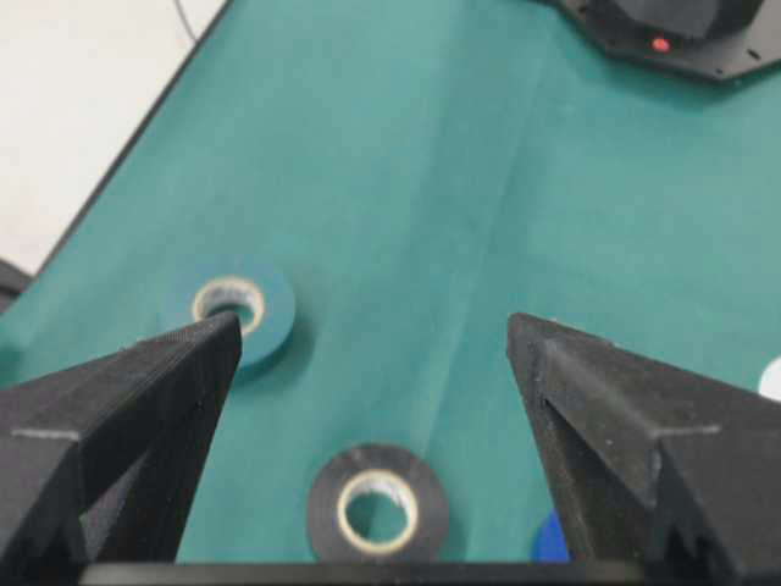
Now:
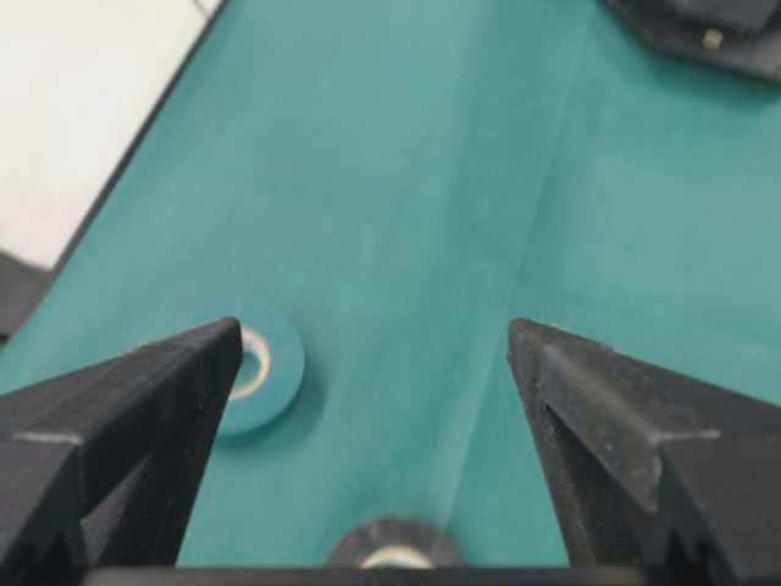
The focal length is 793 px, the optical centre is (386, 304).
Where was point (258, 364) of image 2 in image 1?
[252, 314]
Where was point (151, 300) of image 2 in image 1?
[153, 261]
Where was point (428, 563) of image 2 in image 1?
[408, 487]
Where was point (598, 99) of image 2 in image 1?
[560, 97]
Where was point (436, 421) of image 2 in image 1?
[414, 367]
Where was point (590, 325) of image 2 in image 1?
[554, 286]
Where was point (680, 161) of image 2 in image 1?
[634, 150]
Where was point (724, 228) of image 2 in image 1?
[675, 206]
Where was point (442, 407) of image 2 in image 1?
[420, 354]
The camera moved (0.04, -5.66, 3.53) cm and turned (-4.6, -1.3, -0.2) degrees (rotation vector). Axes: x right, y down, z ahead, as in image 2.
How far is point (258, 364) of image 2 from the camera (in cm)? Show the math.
Same point in image 1: (252, 314)
Lens distortion: small
Without the rotation = (252, 314) rotated by (4.6, 1.3, 0.2) degrees = (270, 250)
Shift in y = 250 - 364 = -114 px
Pixels from centre = 250 - 304 = -54 px
Depth = (focal length * move down - pixels from centre * move ahead) / shift = (793 * (-5.66) - (-54) * 3.53) / (-114) = (-4488.38 - (-190.62)) / (-114) = -4297.76 / (-114) = 37.7 cm
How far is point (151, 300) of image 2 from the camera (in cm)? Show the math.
Same point in image 1: (153, 261)
Lens distortion: small
Without the rotation = (153, 261) rotated by (4.6, 1.3, 0.2) degrees = (171, 196)
Shift in y = 196 - 300 = -104 px
Pixels from centre = 196 - 304 = -108 px
Depth = (focal length * move down - pixels from centre * move ahead) / shift = (793 * (-5.66) - (-108) * 3.53) / (-104) = (-4488.38 - (-381.24)) / (-104) = -4107.14 / (-104) = 39.5 cm
